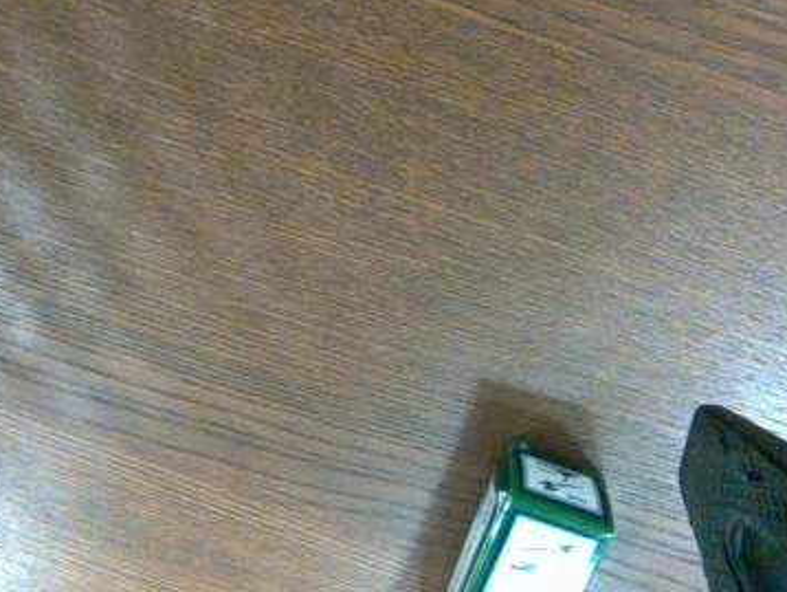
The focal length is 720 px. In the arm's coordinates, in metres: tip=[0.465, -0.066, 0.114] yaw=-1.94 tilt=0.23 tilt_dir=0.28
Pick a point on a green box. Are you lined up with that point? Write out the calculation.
Green box: at (544, 524)
Where the gripper would land: (393, 204)
Offset right in the picture ≈ 0.047 m
Offset up in the picture ≈ -0.086 m
Picture right, in the arm's axes = (cos(yaw), sin(yaw)) = (cos(-1.94), sin(-1.94)) = (-0.361, -0.933)
Picture up, in the arm's axes = (-sin(yaw), cos(yaw)) = (0.933, -0.361)
Move = offset right × picture right + offset up × picture up = 0.047 × (-0.361, -0.933) + (-0.086) × (0.933, -0.361) = (-0.097, -0.013) m
Goal = tip + move = (0.465, -0.066) + (-0.097, -0.013) = (0.368, -0.079) m
Length of the move = √((-0.097)² + (-0.013)²) = 0.098 m
Lined up (within 0.02 m)? 0.098 ≥ 0.02, so no
